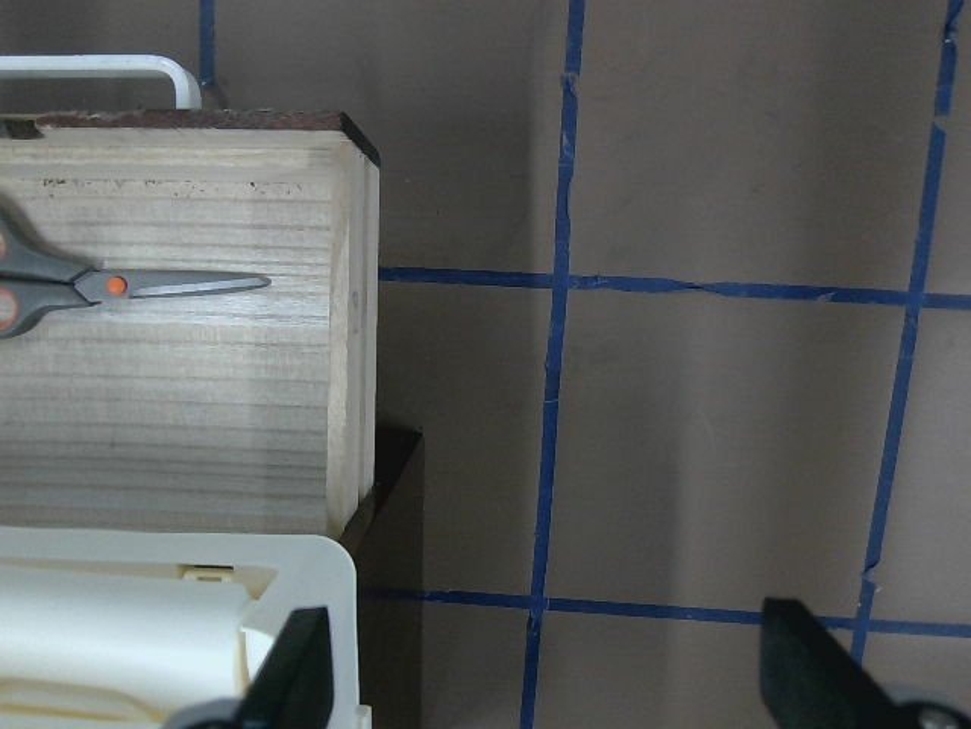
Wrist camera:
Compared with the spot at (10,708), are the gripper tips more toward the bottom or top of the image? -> top
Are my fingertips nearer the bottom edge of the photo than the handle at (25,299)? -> yes
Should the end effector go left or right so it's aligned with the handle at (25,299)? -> left
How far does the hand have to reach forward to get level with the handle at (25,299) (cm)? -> 22.9
